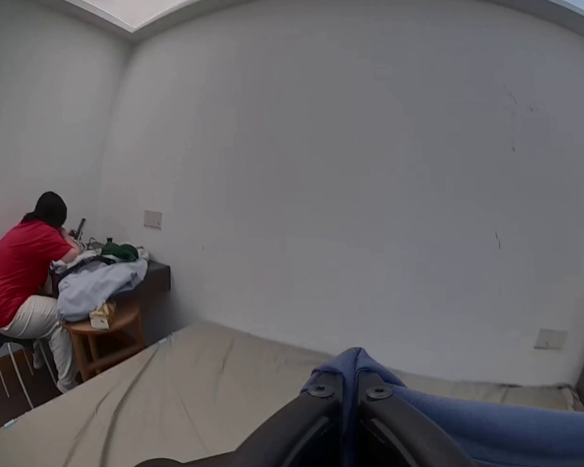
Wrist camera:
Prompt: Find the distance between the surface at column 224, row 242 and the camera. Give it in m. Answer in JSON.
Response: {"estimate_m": 1.35}

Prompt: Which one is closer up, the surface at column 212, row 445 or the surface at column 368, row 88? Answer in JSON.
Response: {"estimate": "surface at column 212, row 445"}

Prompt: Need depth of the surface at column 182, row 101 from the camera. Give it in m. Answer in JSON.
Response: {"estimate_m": 1.46}

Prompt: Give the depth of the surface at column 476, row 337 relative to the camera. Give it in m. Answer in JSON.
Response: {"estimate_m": 0.89}

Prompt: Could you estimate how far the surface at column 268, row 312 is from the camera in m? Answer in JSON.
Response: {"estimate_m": 1.27}

